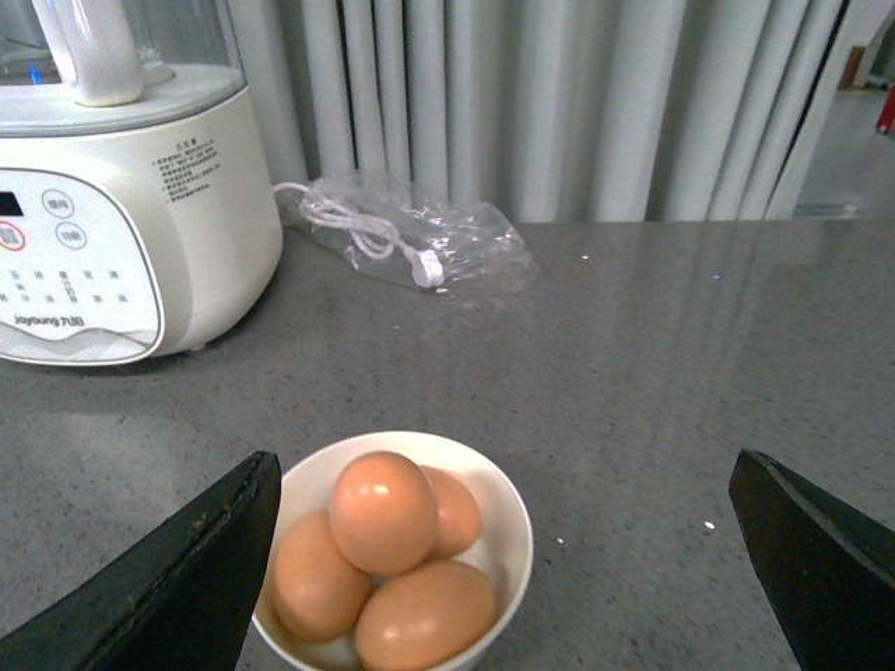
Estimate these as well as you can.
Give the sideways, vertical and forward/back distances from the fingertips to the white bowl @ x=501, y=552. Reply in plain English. 1.5 cm to the right, 13.0 cm down and 8.7 cm forward to reach the white bowl @ x=501, y=552.
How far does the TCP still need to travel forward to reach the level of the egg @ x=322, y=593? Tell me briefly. 6.0 cm more.
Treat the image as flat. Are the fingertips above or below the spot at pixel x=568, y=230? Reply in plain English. The fingertips appear below the spot at pixel x=568, y=230 in the image.
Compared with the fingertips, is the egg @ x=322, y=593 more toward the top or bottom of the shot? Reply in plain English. The egg @ x=322, y=593 is nearer the bottom of the shot than the fingertips.
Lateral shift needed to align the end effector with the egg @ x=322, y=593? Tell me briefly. Just about 5.7 cm to the left.
